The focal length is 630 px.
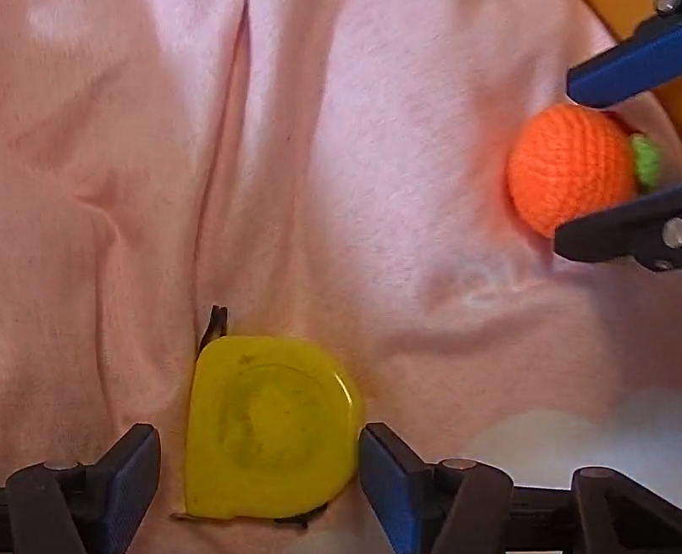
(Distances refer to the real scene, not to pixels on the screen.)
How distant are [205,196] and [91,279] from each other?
42 mm

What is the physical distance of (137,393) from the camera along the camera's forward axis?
0.176 m

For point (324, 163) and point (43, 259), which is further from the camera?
point (324, 163)

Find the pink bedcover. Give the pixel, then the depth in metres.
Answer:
[3,146], 0.172 metres

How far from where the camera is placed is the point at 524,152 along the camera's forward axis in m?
0.184

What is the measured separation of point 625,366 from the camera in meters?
0.174

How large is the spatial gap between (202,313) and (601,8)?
20.8 cm

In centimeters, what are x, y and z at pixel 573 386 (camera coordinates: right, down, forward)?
(6.8, 3.1, 17.3)

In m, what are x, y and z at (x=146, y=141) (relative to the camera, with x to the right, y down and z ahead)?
(-0.059, -0.042, 0.186)

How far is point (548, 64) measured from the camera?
20.9cm

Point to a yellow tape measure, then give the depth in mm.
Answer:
(270, 443), 173 mm

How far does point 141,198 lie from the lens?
0.183 metres

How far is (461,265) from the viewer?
183mm

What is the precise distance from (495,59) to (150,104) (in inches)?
4.47

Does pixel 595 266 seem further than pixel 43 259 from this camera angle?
Yes

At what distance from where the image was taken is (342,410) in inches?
6.88

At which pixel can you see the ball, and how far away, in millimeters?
(571,168), 173 millimeters

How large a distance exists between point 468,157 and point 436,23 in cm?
4.8

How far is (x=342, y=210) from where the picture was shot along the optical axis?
18.9cm
